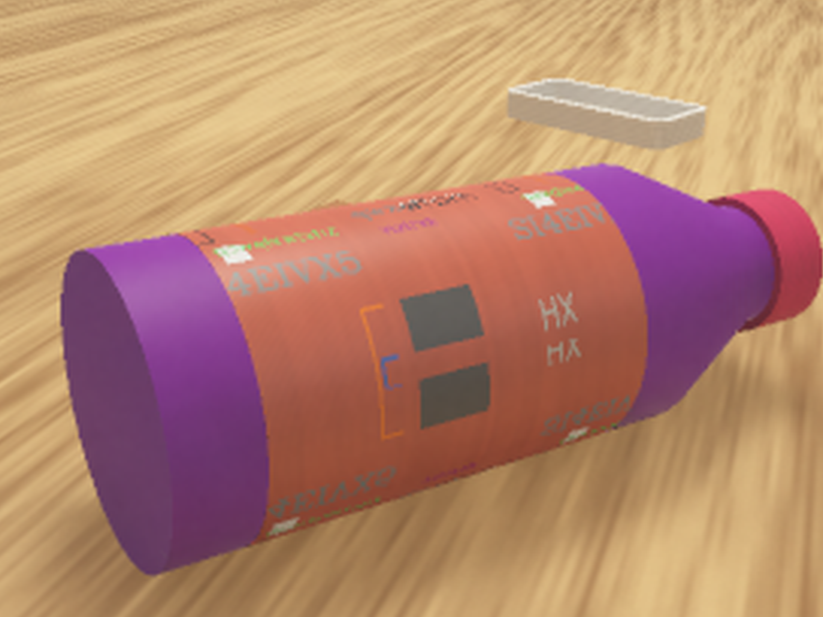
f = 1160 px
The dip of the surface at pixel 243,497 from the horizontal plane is 78 degrees.
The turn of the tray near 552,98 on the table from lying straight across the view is 43 degrees.
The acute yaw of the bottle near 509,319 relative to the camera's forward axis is 58 degrees.
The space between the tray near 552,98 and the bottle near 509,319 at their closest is 0.18 m.
